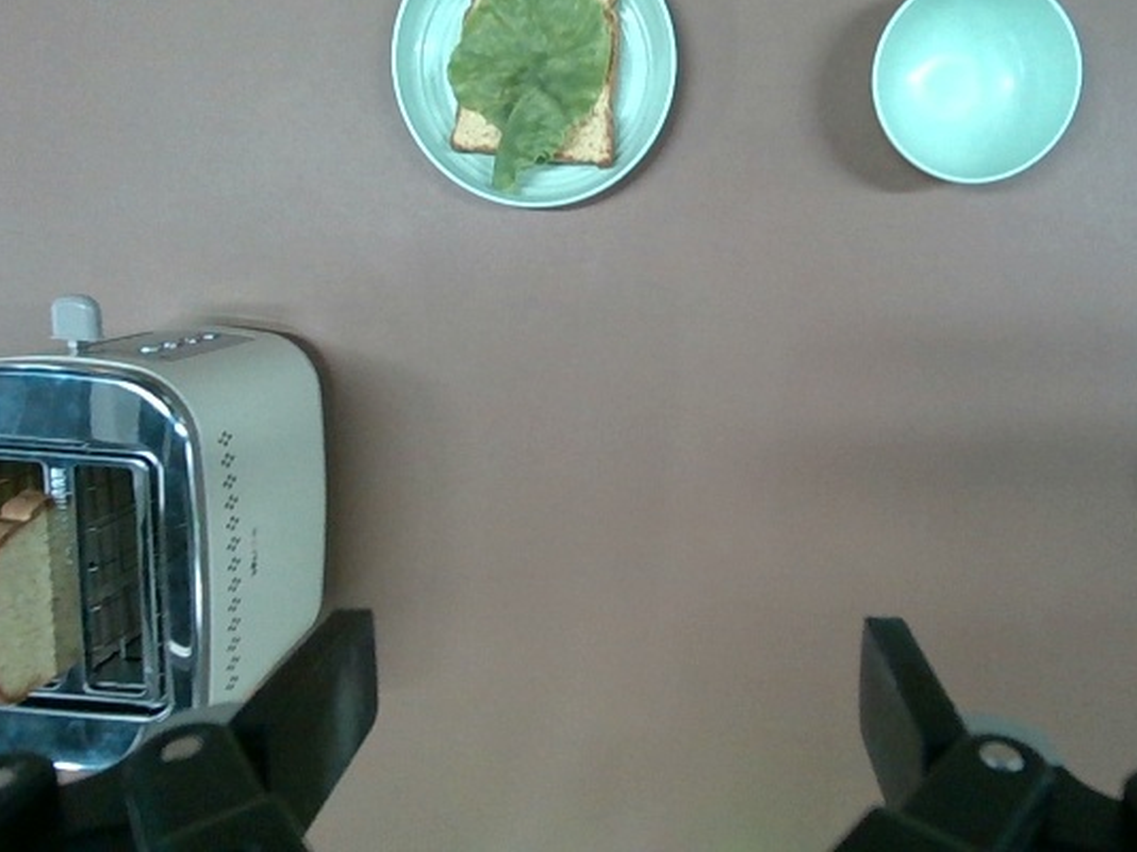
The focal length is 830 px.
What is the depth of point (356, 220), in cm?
61.5
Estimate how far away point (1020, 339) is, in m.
0.610
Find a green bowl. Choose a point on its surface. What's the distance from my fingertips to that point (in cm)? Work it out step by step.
Where the fingertips would meet: pixel (619, 662), depth: about 16.4 cm
Green bowl: pixel (978, 54), depth: about 56.9 cm
Ahead = object depth - fingertip depth = 56.9 - 16.4 = 40.5 cm
Right of the fingertips: about 22.3 cm
Down from the fingertips: about -26.7 cm
Straight-line distance = sqrt(ahead^2 + right^2 + down^2) = sqrt(40.5^2 + 22.3^2 + (-26.7)^2) = 53.4 cm
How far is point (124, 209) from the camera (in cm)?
62.0
